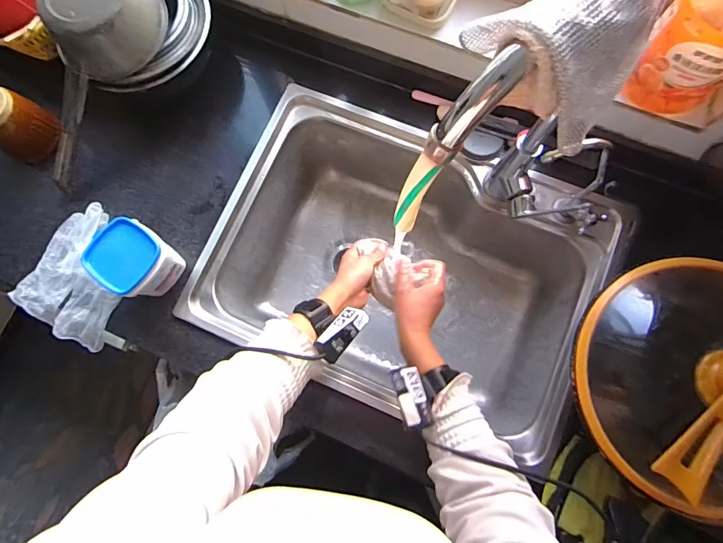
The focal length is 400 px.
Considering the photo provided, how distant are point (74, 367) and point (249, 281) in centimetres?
94.6

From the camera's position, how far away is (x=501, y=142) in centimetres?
65.4

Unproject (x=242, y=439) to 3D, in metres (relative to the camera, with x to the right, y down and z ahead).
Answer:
(-0.104, 0.146, 0.347)

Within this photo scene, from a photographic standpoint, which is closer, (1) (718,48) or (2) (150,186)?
(1) (718,48)

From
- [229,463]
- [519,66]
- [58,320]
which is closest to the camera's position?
[519,66]

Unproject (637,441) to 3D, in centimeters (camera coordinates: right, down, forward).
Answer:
(33.3, 20.5, 48.2)

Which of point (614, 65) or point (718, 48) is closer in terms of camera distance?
point (614, 65)

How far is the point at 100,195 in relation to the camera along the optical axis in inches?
27.15

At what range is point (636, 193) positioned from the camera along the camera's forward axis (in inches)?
32.25

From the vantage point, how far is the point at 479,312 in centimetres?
82.9

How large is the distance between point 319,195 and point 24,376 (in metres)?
1.370

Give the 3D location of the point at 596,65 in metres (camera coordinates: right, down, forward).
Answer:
(0.152, -0.133, 0.258)

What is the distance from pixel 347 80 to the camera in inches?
33.45

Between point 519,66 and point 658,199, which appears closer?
point 519,66

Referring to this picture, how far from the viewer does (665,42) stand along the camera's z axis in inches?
18.11

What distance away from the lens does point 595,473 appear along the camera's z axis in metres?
0.550

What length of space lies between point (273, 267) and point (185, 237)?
213 millimetres

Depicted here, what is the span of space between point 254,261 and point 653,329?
65.4 centimetres

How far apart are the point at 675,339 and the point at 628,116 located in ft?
1.084

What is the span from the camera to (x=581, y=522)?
1.779 feet

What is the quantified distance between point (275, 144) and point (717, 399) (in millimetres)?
701

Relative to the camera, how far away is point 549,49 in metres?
0.241

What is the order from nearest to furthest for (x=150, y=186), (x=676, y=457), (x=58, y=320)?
(x=676, y=457)
(x=58, y=320)
(x=150, y=186)
